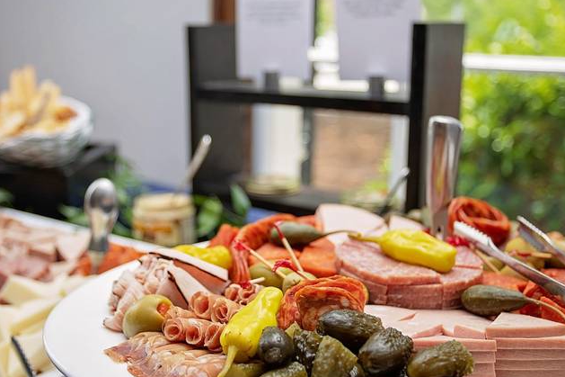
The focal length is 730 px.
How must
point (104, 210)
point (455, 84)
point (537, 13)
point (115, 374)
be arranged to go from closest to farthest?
point (115, 374)
point (104, 210)
point (455, 84)
point (537, 13)

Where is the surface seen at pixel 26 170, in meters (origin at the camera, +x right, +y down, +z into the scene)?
(-0.69, -0.05, 1.95)

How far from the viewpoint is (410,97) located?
4.83ft

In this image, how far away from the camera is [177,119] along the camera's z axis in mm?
3194

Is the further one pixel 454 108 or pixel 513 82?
pixel 513 82

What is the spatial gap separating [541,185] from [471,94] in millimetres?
397

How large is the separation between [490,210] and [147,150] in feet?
8.18

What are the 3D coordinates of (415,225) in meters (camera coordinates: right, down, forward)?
(0.18, 0.05, 0.99)

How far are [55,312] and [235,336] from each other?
229mm

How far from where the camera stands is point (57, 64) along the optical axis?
3.69m

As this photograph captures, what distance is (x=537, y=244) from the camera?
833 mm

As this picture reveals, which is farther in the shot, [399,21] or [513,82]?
[513,82]

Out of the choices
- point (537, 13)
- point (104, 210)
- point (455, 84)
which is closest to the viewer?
point (104, 210)

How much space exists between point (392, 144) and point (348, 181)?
307mm

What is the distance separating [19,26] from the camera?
12.7 feet

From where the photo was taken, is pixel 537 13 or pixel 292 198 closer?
pixel 292 198

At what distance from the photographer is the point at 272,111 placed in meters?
2.99

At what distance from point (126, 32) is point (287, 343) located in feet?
9.42

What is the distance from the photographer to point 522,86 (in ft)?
8.17

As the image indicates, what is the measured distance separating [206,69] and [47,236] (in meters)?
0.63

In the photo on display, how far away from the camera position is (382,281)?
2.54 feet

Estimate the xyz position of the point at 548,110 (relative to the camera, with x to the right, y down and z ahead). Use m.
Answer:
(0.88, -0.26, 2.44)

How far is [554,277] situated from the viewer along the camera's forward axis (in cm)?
83
